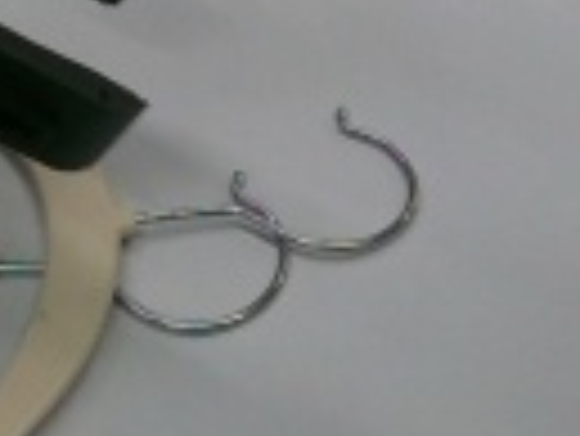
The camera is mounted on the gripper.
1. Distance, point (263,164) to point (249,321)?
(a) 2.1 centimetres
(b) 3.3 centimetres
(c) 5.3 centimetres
(c)
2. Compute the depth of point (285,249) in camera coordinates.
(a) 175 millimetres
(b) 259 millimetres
(b)
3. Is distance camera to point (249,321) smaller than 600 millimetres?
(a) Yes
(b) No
(a)
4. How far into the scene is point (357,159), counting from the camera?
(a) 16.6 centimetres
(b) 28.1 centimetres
(b)
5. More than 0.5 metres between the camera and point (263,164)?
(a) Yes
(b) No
(b)
